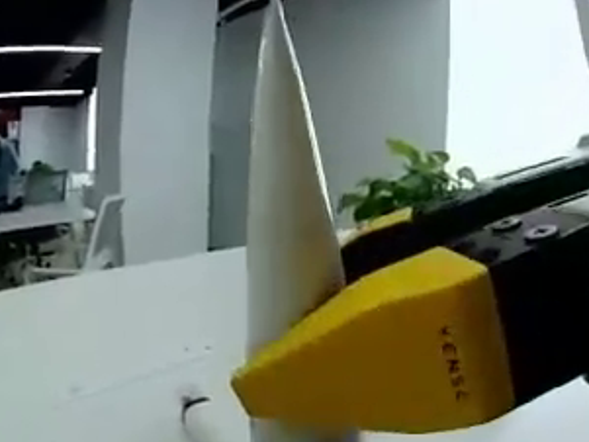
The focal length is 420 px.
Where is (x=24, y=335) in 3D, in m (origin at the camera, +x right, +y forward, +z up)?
(-0.511, 0.634, -0.193)

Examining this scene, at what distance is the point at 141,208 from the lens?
2.895m

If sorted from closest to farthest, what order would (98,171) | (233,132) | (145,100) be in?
(145,100) → (98,171) → (233,132)

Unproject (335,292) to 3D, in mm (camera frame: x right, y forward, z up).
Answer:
(8, 76, -13)

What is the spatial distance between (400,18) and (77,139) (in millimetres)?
4939

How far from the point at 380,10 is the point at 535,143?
1.485 meters

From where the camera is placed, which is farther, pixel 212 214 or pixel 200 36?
pixel 212 214

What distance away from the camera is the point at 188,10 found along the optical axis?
287.9cm

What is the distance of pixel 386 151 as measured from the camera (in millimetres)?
2794

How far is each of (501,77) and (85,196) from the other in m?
4.680

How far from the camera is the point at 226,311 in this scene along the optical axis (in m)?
0.804

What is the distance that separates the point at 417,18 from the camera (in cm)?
254.9

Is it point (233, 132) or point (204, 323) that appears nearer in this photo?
point (204, 323)

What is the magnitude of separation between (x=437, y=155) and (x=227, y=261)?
67.3 centimetres

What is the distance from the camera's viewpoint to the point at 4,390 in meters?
0.450

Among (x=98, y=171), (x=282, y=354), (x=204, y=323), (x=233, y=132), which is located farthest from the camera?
(x=233, y=132)

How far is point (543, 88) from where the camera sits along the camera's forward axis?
2.031m

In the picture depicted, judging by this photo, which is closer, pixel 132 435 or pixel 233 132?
pixel 132 435

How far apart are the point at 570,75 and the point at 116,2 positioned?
3.285 meters

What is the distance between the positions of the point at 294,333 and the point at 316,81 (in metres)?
3.337

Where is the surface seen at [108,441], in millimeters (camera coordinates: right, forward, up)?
(-215, 382, -237)

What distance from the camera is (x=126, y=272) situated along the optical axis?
1058mm

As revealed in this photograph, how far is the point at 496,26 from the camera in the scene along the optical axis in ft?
7.175
